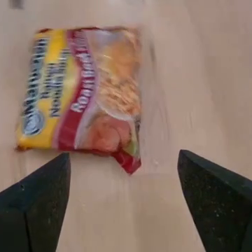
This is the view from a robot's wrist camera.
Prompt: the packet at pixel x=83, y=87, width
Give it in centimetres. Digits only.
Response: 10.1

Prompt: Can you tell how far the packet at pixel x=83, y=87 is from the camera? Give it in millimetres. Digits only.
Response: 191

